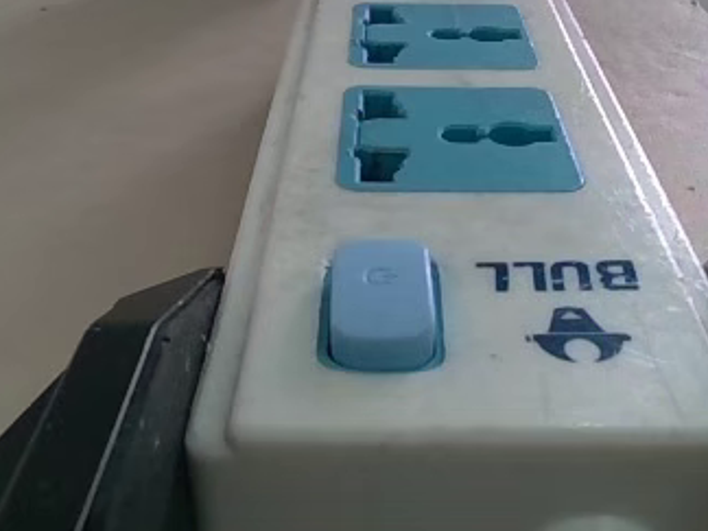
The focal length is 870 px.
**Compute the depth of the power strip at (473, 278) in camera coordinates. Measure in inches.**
3.8 in

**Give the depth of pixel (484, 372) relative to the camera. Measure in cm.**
8.5 cm

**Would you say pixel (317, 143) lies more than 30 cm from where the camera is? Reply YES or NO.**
NO

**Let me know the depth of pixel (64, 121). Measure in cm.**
21.8 cm

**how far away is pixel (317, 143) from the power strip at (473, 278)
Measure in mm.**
40 mm

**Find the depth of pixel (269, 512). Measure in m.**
0.083 m

